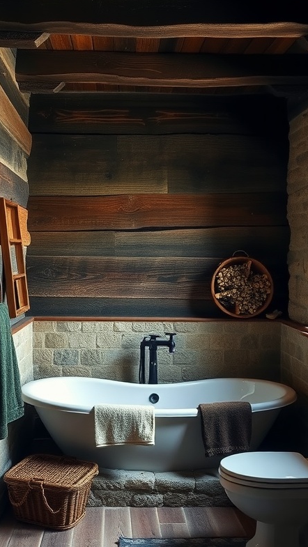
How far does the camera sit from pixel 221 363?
404 cm

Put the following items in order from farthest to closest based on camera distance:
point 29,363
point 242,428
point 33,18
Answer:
point 29,363 > point 242,428 > point 33,18

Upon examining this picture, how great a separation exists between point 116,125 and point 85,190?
0.56 m

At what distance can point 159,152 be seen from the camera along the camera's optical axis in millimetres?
4116

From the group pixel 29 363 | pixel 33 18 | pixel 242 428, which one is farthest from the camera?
pixel 29 363

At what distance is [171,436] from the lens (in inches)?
125

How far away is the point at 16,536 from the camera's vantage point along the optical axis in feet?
9.28

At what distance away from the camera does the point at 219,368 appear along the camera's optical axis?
404 cm

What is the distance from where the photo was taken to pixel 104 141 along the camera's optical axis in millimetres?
4103

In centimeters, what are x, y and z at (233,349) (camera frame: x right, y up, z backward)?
(61, -58, -404)

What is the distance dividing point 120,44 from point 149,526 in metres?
2.84

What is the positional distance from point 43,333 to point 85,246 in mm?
741

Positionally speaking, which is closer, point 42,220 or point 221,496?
point 221,496

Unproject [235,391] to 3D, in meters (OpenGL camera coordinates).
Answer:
(0.60, -0.87, -3.85)

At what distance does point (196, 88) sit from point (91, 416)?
8.06 ft

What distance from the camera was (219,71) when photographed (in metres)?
3.37

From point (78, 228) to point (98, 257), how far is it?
0.88 feet

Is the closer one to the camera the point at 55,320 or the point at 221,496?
the point at 221,496

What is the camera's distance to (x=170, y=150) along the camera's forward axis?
13.5 feet

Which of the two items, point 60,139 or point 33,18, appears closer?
point 33,18

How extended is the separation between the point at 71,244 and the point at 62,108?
1.04 meters

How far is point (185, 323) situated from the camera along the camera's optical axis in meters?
4.03

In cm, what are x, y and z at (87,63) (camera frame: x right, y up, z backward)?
(-42, 131, -332)
